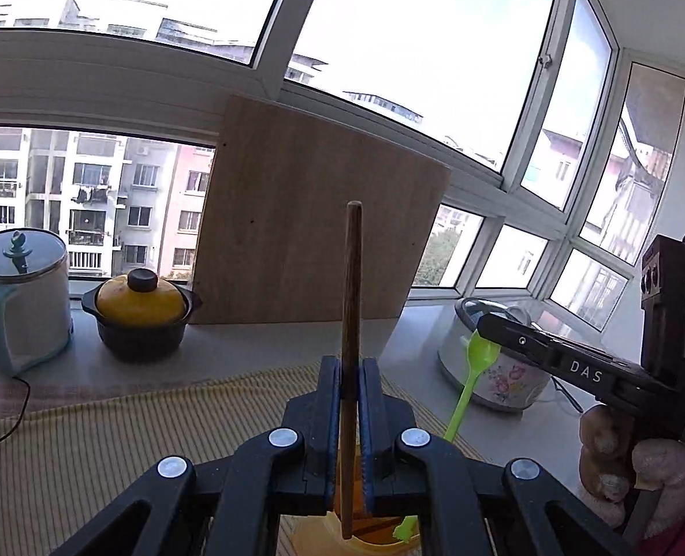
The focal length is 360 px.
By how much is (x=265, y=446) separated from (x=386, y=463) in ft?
0.10

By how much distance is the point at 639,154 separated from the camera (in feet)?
4.62

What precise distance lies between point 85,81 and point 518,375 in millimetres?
892

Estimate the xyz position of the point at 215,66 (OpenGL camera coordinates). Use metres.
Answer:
(-0.206, 0.341, -0.476)

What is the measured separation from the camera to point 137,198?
0.57 meters

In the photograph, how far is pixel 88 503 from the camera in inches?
9.67

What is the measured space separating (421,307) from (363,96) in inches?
25.26

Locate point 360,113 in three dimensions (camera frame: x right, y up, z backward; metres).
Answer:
(0.038, 0.351, -0.705)

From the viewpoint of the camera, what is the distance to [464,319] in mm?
681

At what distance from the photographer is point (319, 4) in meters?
0.55

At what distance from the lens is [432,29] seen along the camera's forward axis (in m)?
0.72

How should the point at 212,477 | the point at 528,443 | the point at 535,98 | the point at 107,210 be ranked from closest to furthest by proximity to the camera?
the point at 212,477 < the point at 107,210 < the point at 528,443 < the point at 535,98

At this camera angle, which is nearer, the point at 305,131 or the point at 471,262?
the point at 305,131

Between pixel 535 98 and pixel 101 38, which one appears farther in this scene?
pixel 535 98

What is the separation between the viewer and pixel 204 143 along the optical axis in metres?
0.54

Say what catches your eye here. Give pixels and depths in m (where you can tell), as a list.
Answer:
- green spoon (466,386)
- brown wooden chopstick (352,282)
- light-blue electric pot (21,300)
- large wooden board (310,236): 0.693 m
- yellow-lidded black casserole (141,311): 0.458 m

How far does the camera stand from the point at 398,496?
72mm

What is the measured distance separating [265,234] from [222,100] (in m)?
0.25
